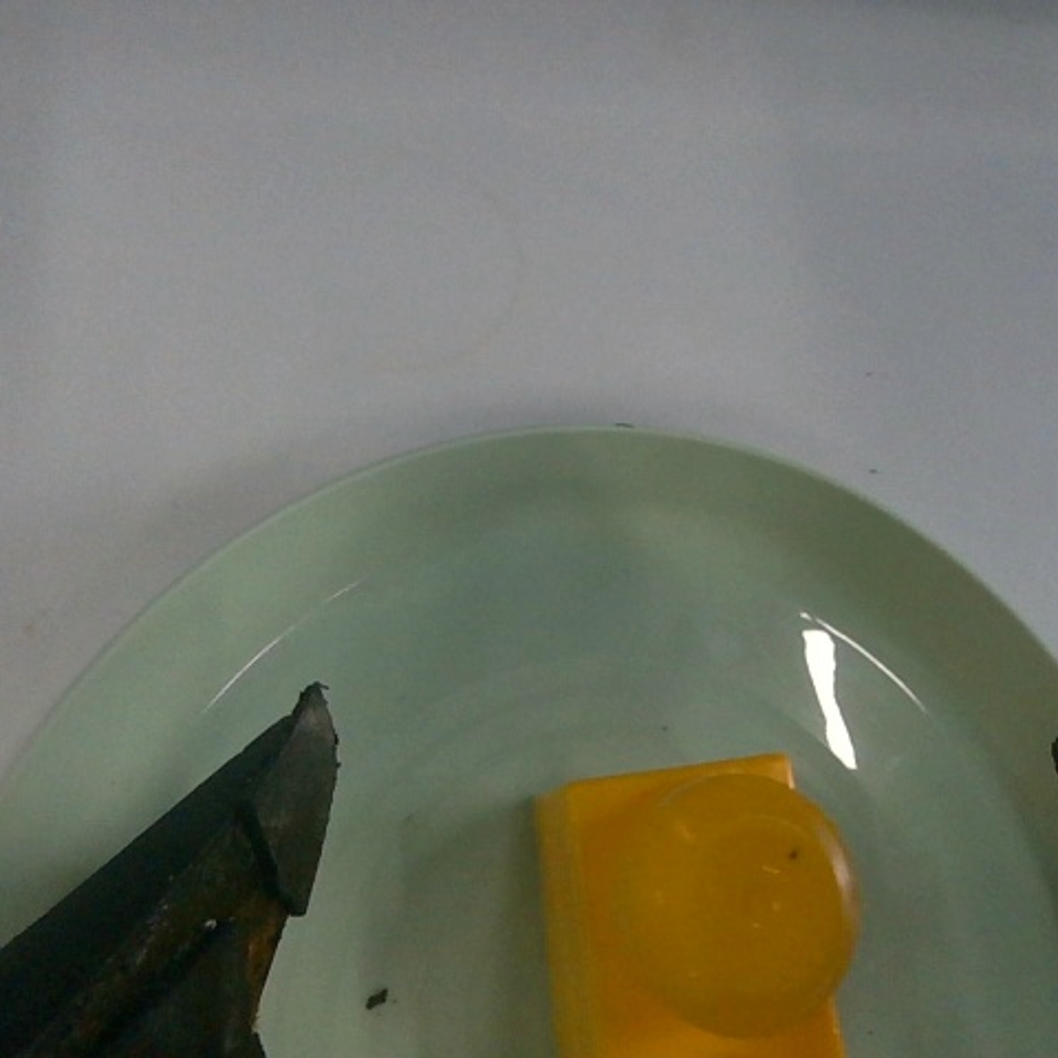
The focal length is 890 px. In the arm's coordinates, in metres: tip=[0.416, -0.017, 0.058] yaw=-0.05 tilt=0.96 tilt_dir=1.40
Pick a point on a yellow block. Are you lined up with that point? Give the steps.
Yellow block: at (706, 904)
Where the gripper would land if it went straight down: (688, 750)
Error right in the picture ≈ 0.000 m
Error up in the picture ≈ -0.016 m
Picture right, in the arm's axes = (cos(yaw), sin(yaw)) = (cos(-0.05), sin(-0.05)) = (0.999, -0.050)
Picture up, in the arm's axes = (-sin(yaw), cos(yaw)) = (0.050, 0.999)
Move = error right × picture right + error up × picture up = 0.000 × (0.999, -0.050) + (-0.016) × (0.050, 0.999) = (-0.001, -0.016) m
Target = tip + move = (0.416, -0.017) + (-0.001, -0.016) = (0.415, -0.033) m
Length of the move = √((-0.001)² + (-0.016)²) = 0.016 m
Lined up (within 0.02 m)? 0.016 < 0.02, so yes
